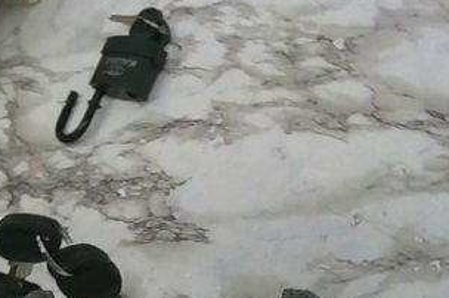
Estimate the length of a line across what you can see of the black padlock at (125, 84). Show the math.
True size ~ 5.3 cm
Endpoints: (96, 68), (148, 96)
Size in the image = sqrt((148 - 96)**2 + (96 - 68)**2) = 59 px
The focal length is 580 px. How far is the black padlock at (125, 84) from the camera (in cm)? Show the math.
Distance = focal length * true size / size in the image = 580 * 5.3 / 59 = 52.1 cm
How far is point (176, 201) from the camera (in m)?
0.44
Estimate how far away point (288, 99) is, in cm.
44.6
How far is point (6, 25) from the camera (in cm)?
61.2
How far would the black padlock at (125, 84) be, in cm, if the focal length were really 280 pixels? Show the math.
Distance = focal length * true size / size in the image = 280 * 5.3 / 59 = 25.2 cm
